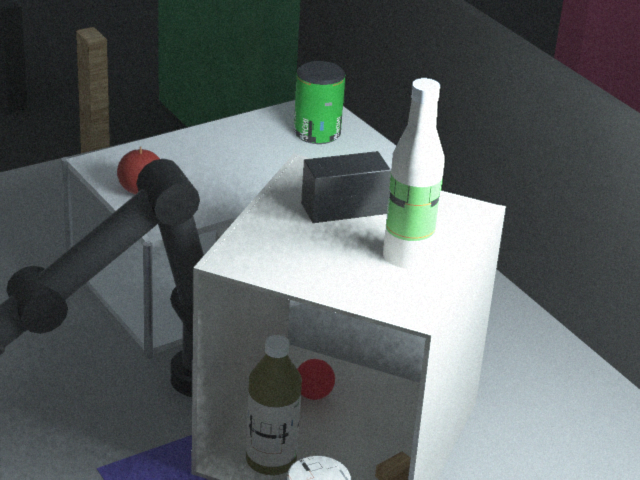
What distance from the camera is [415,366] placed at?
209.8 centimetres

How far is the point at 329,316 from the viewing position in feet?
7.179

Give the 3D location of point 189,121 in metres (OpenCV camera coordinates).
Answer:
(-0.359, -0.326, 3.976)

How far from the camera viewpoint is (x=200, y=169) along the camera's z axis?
215.0cm

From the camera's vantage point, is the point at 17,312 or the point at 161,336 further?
the point at 161,336

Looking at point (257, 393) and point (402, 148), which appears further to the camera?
point (257, 393)

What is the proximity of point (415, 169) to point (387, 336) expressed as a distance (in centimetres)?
55.3

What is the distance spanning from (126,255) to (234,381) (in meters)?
0.428

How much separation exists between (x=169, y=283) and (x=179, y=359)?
0.724 ft

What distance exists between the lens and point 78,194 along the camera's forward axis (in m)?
2.437

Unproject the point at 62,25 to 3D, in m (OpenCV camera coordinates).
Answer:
(-0.802, -0.668, 4.501)

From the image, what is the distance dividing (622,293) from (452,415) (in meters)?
0.352

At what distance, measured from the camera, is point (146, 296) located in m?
2.018

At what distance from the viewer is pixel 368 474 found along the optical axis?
6.197ft

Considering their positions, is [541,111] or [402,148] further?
[541,111]

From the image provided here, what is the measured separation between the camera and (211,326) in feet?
5.871

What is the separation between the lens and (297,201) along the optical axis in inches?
72.36
